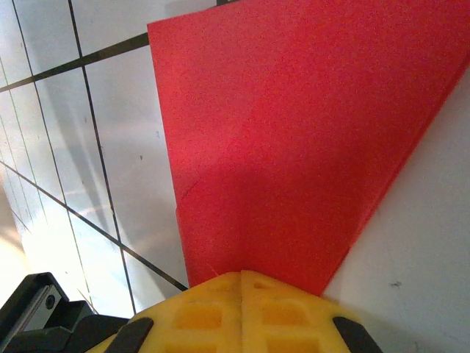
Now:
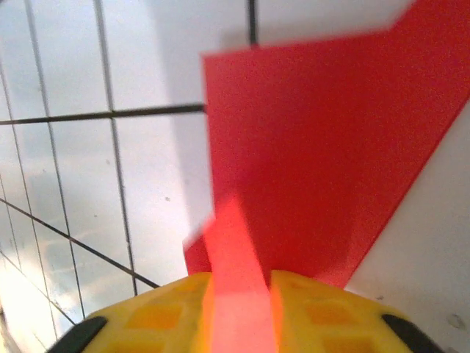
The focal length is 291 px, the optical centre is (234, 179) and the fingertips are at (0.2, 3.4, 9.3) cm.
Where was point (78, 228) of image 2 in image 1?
[71, 196]
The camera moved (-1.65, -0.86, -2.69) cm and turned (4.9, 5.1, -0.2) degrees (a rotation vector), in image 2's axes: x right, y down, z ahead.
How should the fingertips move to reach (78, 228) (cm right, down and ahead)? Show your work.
Match in image 1: (71, 196)
Lens distortion: small
With the camera's turn undone = (71, 196) rotated by (-4.9, -5.1, 0.2) degrees = (33, 222)
Disparity in x = 33 - 78 = -45 px
Pixels from centre = 33 - 234 = -201 px
Depth = (focal length * move right - pixels from centre * move ahead) / disparity = (291 * (-1.65) - (-201) * (-2.69)) / (-45) = (-480.15 - 540.69) / (-45) = -1020.84 / (-45) = 22.7 cm
Right of the camera = (x - centre x) * depth / focal length = (78 - 234) * 22.7 / 291 = -12.2 cm
Down from the camera = (y - centre y) * depth / focal length = (228 - 179) * 22.7 / 291 = 3.8 cm
Offset = (right, down, depth) - fingertips = (-12.2, 3.8, 22.7) - (0.2, 3.4, 9.3) = (-12.4, 0.4, 13.4) cm
Between the fingers? no
